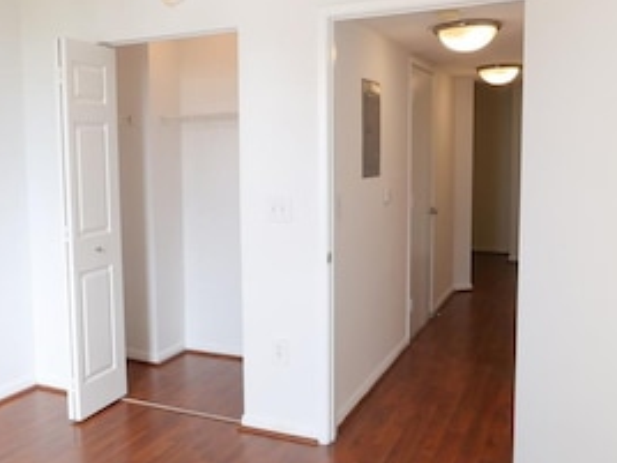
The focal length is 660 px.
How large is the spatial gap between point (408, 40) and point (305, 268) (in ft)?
6.41

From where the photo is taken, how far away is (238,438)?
332 centimetres

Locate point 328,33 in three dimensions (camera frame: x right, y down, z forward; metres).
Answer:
(0.07, -0.90, 3.05)

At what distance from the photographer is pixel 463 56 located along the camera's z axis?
5.41 metres

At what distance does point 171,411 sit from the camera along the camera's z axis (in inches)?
144

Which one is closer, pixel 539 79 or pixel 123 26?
pixel 539 79

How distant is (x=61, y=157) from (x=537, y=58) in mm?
2247

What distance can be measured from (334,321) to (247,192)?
76cm

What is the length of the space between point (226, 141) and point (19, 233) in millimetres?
1501

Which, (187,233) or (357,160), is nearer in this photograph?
(357,160)

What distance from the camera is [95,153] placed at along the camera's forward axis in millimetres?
3516

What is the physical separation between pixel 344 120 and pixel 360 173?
16.0 inches

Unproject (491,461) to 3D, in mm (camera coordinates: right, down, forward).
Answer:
(797, 1030, 3157)

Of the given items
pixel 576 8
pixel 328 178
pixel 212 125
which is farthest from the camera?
pixel 212 125

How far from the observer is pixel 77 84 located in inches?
131

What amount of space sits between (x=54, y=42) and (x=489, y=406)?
3120mm

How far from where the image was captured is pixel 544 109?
2.63m

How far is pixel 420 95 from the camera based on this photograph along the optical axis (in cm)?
534

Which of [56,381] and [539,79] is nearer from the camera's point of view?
[539,79]

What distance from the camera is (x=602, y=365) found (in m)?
2.40

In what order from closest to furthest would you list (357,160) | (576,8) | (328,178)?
(576,8) → (328,178) → (357,160)

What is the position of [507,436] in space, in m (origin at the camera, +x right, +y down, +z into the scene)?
(0.94, 1.00, 3.44)

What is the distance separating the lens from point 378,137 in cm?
410
